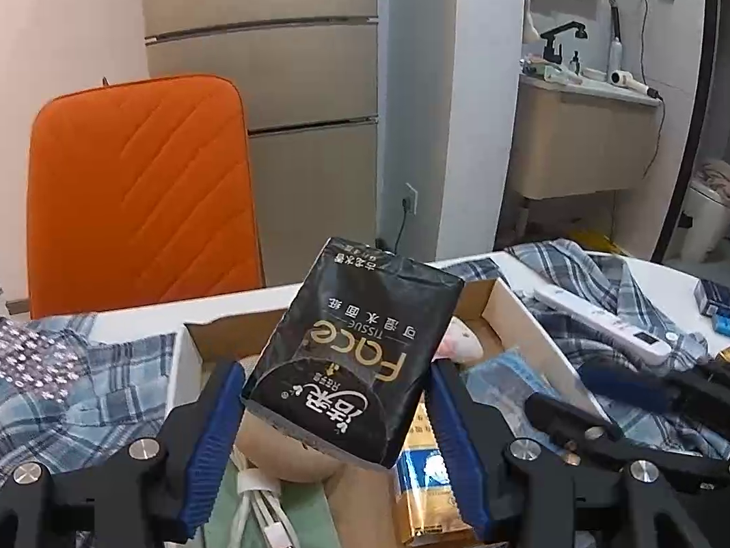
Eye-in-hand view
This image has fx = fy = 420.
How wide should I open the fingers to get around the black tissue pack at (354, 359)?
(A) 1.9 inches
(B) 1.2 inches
A

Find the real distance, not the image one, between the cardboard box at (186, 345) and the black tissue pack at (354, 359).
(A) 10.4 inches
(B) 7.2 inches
B

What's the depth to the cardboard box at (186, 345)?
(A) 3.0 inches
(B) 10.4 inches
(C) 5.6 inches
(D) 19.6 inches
B

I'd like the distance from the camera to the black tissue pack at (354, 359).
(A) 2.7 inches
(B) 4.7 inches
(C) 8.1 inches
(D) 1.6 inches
B

